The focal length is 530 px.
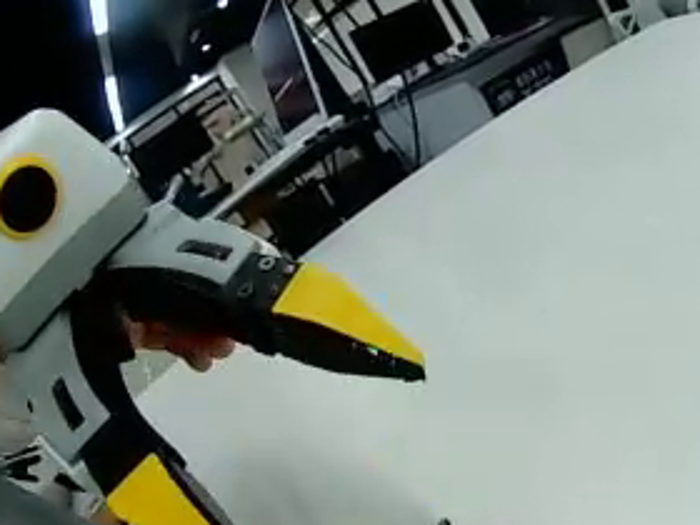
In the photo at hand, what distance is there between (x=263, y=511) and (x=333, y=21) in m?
5.447

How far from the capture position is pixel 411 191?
0.641 meters

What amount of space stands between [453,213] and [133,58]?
16.198 feet

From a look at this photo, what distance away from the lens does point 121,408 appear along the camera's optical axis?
0.509 feet

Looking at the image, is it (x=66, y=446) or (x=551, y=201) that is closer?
(x=66, y=446)

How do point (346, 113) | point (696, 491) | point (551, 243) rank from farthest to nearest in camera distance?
point (346, 113) > point (551, 243) > point (696, 491)

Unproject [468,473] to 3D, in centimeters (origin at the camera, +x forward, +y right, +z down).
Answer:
(19.1, 4.5, 8.2)

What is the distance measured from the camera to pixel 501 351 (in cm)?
25.0

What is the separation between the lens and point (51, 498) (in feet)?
2.132

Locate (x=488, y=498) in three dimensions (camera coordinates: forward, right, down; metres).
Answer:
(0.173, 0.049, 0.085)

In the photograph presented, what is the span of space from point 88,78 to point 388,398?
5.019m

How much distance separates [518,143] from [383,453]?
1.435 feet

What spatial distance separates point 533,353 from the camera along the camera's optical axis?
23.2cm

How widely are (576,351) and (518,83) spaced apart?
7.059 feet

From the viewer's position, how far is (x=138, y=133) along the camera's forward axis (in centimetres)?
534.3

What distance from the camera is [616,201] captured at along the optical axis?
0.315 meters

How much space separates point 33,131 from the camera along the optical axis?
0.158 m

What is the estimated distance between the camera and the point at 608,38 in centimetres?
213.4

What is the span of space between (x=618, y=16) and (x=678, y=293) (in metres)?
2.423

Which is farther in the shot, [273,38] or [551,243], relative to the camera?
[273,38]

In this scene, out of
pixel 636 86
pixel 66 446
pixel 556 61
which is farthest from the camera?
pixel 556 61

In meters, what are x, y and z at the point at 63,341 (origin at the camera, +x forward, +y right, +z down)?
(0.170, -0.104, 0.025)

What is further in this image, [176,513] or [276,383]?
[276,383]
